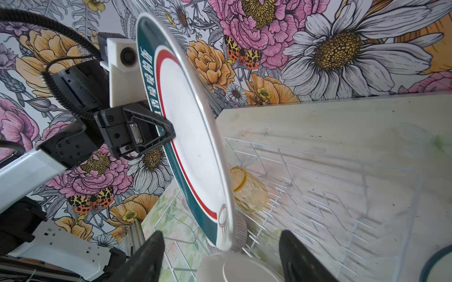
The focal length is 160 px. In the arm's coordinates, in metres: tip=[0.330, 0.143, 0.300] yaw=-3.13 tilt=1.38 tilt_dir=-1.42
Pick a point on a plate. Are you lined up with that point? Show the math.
Plate: at (178, 105)
Spot straight below the gripper: (227, 244)
Error right in the picture ≈ -0.015 m
Error up in the picture ≈ 0.104 m
Picture right, in the arm's axes = (cos(yaw), sin(yaw)) = (cos(-3.13), sin(-3.13)) = (-1.000, -0.012)
Picture up, in the arm's axes = (-sin(yaw), cos(yaw)) = (0.012, -1.000)
Move = error right * picture right + error up * picture up = -0.015 * (-1.000, -0.012) + 0.104 * (0.012, -1.000) = (0.016, -0.104) m
Target = tip + move = (0.330, 0.143) + (0.016, -0.104) = (0.346, 0.039) m
Length of the move = sqrt(0.016^2 + (-0.104)^2) = 0.105 m
Lined up (within 0.02 m)? 0.105 >= 0.02, so no
